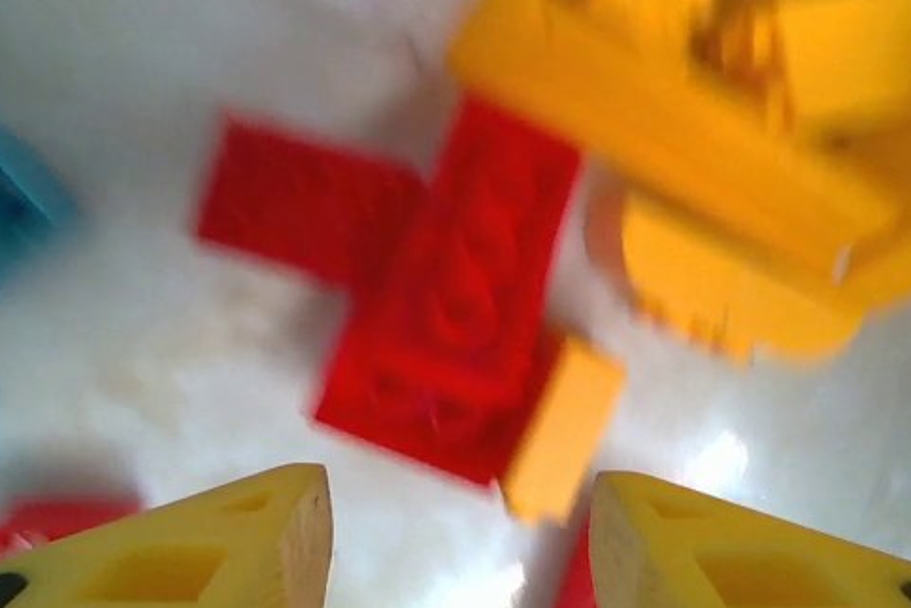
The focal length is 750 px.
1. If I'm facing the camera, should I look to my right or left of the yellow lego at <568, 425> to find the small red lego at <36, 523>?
right
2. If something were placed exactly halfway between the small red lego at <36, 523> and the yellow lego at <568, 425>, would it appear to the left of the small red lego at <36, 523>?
no
